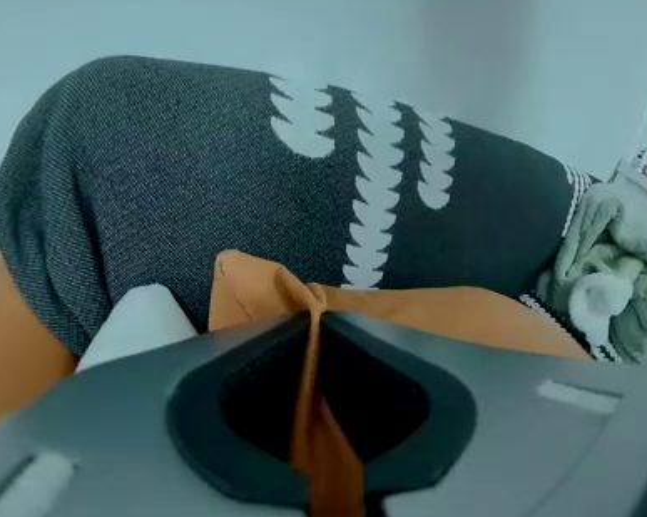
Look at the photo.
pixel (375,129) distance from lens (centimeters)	16.6
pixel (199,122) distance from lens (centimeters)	12.1
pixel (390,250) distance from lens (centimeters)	20.6
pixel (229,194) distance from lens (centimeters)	14.3
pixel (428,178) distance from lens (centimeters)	19.6
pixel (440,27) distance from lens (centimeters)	17.5
